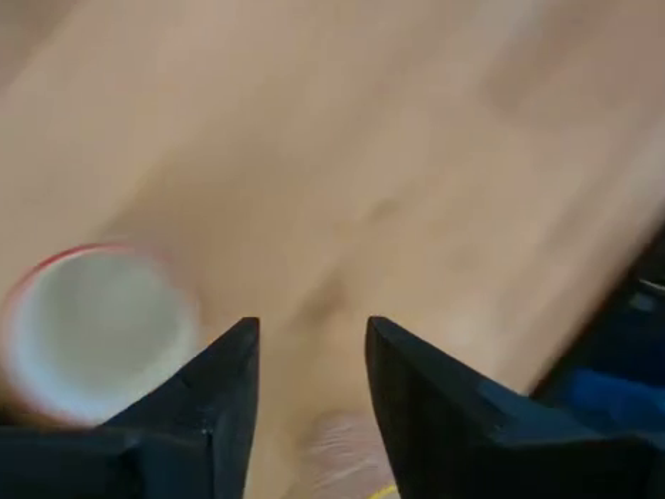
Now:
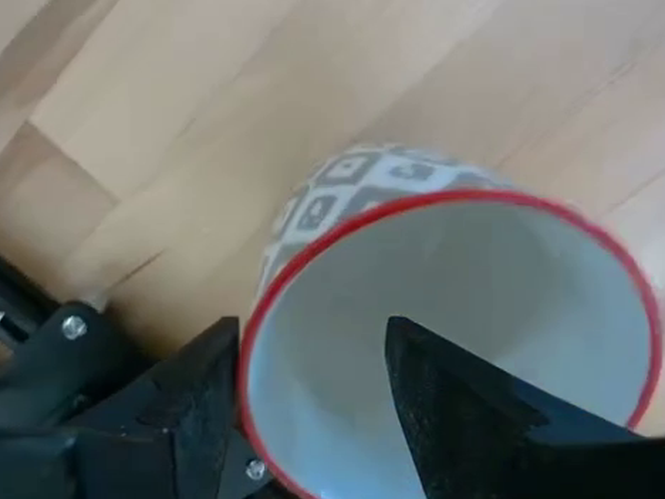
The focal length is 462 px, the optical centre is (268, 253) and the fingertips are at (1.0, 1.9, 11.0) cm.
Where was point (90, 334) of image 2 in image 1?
out of view
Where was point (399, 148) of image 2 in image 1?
[122, 247]
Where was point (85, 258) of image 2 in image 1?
out of view
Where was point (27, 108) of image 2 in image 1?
out of view
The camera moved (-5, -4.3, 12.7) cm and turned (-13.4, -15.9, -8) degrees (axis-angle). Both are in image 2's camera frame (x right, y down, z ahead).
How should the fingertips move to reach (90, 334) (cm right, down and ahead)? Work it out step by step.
In image 1: out of view, so can't triangulate
Estimated depth ≈ 18.9 cm
Right of the camera = (x - centre x) * depth / focal length = (90 - 268) * 18.9 / 462 = -7.3 cm
Down from the camera = (y - centre y) * depth / focal length = (334 - 253) * 18.9 / 462 = 3.3 cm
From the fingertips = (right, down, depth) - fingertips = (-7.3, 3.3, 18.9) - (1.0, 1.9, 11.0) = (-8.3, 1.4, 7.9) cm
Between the fingers? no
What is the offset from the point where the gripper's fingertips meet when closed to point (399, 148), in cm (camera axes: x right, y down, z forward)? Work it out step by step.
In image 1: (122, 247)
Lens distortion: small
Without the rotation = (122, 247) rotated by (13.4, 15.9, 8) degrees = (262, 128)
Shift in x = 262 - 399 = -137 px
Pixels from centre = 262 - 268 = -6 px
Depth = (focal length * move right - pixels from centre * move ahead) / shift = (462 * (-5) - (-6) * 12.7) / (-137) = (-2310 - (-76.2)) / (-137) = -2233.8 / (-137) = 16.3 cm
Right of the camera = (x - centre x) * depth / focal length = (399 - 268) * 16.3 / 462 = 4.6 cm
Down from the camera = (y - centre y) * depth / focal length = (148 - 253) * 16.3 / 462 = -3.7 cm
From the fingertips = (right, down, depth) - fingertips = (4.6, -3.7, 16.3) - (1.0, 1.9, 11.0) = (3.6, -5.6, 5.3) cm
Between the fingers? no
